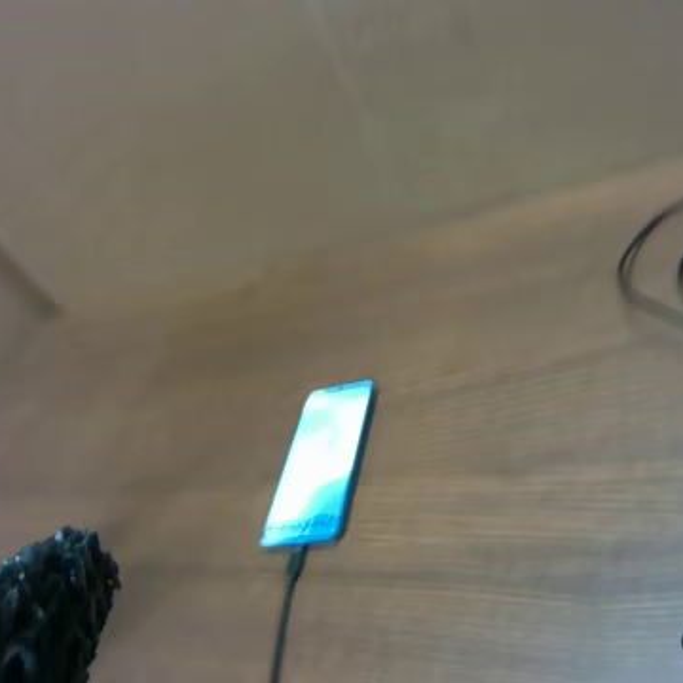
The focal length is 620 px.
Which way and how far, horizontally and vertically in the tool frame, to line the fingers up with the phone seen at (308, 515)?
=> Left by 8.7 cm; down by 26.1 cm
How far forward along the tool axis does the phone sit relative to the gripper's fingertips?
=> 31.7 cm
